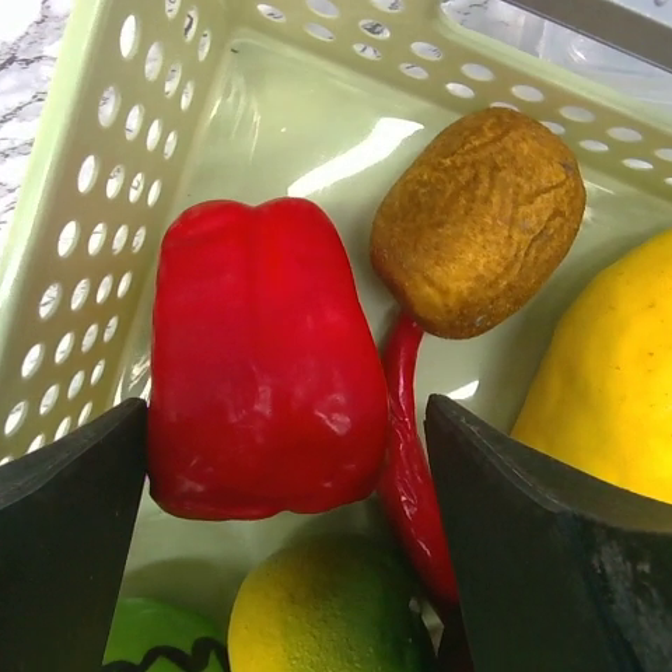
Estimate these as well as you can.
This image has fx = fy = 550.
**Question:** To get my fingers lined up with the basket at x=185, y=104, which way and how far do I move sideways? Report lengths in inches. A rough figure will do.
**Answer:** 1 to the left

**Question:** From the fingertips, how far forward (along the gripper axis) is the basket? Report lengths in inches. A rough figure will do. Digits only.
**Answer:** 3

